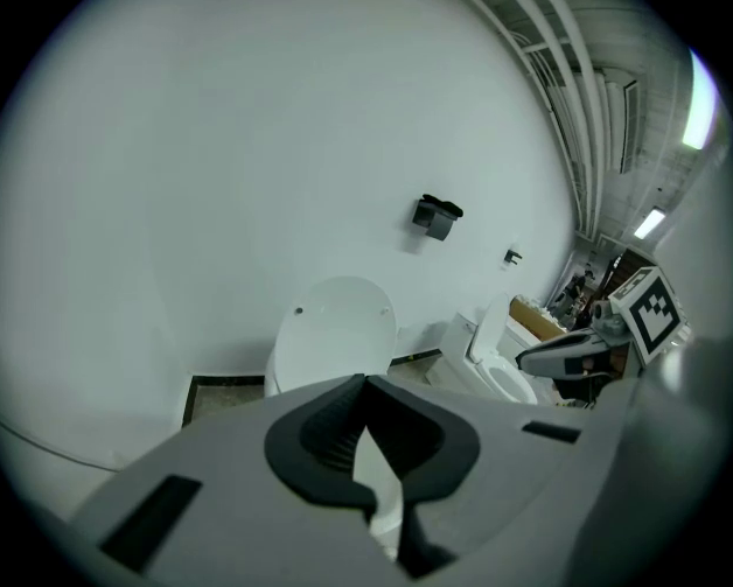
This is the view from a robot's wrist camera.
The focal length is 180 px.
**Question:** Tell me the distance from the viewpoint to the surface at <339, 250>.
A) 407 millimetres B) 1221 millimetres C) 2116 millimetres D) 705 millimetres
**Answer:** D)

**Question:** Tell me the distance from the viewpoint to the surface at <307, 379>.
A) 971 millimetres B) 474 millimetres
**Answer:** B)

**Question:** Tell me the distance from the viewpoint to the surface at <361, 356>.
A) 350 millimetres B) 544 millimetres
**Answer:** B)

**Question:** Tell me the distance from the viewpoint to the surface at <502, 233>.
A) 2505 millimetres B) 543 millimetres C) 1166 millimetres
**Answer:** C)

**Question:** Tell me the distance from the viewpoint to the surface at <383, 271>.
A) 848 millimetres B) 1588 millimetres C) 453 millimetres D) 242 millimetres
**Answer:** A)

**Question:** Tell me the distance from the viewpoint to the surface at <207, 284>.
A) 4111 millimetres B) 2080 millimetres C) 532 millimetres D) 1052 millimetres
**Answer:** C)

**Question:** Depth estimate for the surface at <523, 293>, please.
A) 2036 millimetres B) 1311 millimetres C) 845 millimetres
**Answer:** A)

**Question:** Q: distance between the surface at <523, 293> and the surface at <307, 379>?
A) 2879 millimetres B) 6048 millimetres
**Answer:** A)

